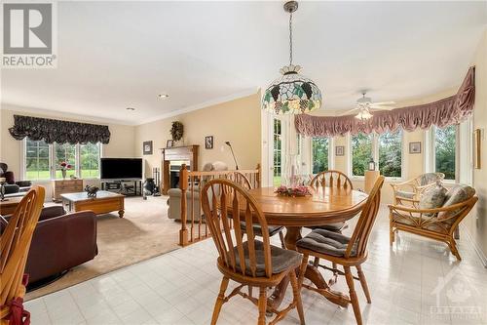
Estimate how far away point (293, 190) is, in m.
2.012
